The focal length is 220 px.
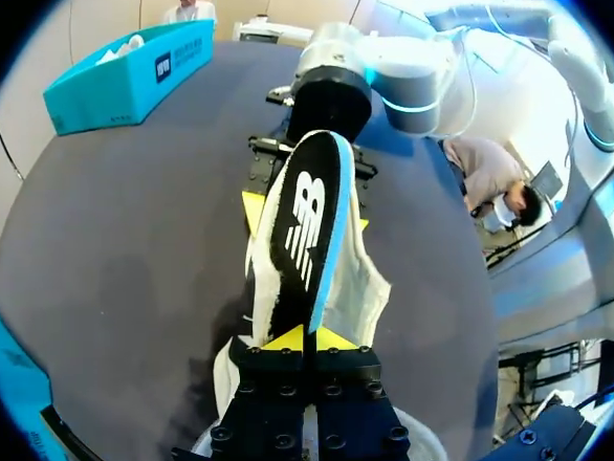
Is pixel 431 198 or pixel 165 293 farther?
pixel 431 198

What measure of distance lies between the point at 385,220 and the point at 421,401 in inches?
9.37

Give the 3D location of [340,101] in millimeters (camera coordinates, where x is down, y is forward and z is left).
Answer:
(-108, 161, -27)

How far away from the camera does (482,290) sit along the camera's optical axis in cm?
27.2

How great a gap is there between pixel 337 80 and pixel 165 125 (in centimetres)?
29.8

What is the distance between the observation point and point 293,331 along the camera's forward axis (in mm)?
99

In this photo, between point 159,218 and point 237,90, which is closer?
point 159,218

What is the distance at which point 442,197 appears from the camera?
35.5 centimetres

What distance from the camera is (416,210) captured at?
0.313m

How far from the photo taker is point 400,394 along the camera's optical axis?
17.3 centimetres

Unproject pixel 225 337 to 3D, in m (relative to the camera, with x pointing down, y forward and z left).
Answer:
(0.094, 0.171, 0.073)

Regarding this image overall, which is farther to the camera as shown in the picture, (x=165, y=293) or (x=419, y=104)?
(x=419, y=104)

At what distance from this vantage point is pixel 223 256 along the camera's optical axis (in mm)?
208

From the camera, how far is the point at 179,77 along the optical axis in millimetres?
339

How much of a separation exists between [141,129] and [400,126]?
0.438 m

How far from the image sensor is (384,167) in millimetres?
345

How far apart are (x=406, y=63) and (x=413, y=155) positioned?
0.714ft

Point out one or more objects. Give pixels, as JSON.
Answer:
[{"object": "insole", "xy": [306, 231]}]
